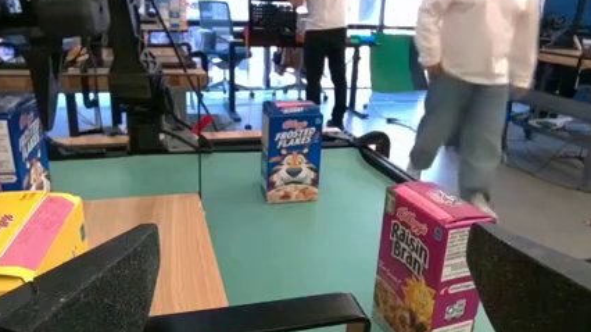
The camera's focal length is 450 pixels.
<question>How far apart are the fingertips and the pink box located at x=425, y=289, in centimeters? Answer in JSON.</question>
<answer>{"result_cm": 23.5}</answer>
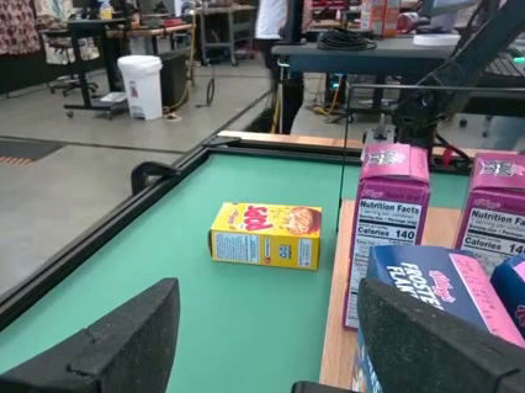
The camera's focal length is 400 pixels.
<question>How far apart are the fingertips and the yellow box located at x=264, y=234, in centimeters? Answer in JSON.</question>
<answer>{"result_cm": 32.1}</answer>
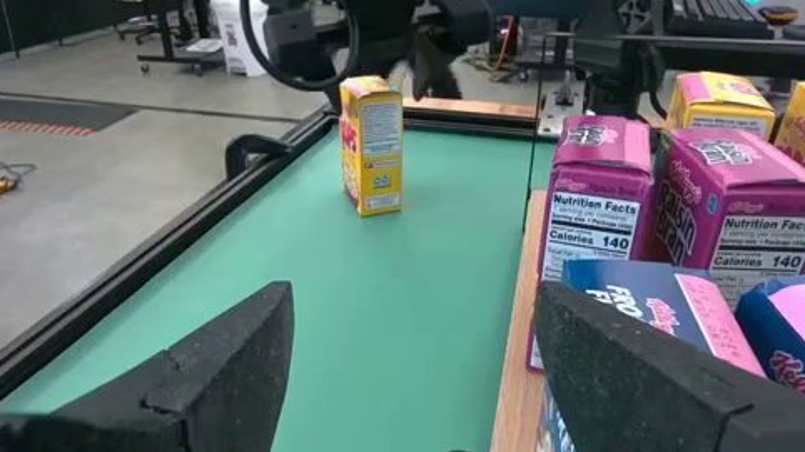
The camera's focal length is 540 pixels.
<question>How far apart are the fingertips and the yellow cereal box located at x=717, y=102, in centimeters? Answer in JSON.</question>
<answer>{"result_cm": 25.6}</answer>
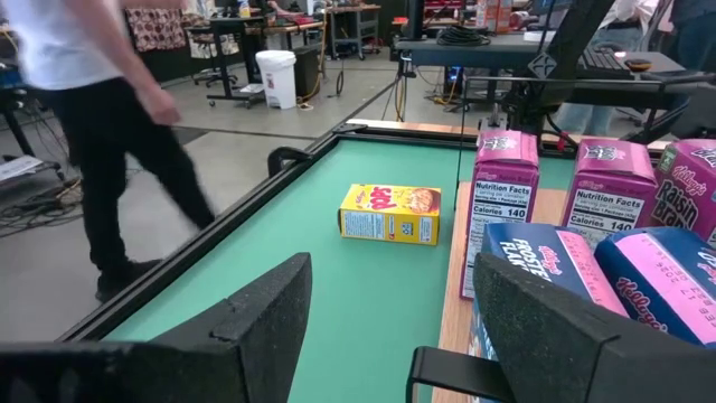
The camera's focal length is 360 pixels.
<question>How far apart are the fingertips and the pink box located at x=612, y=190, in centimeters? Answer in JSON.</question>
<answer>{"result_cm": 17.4}</answer>
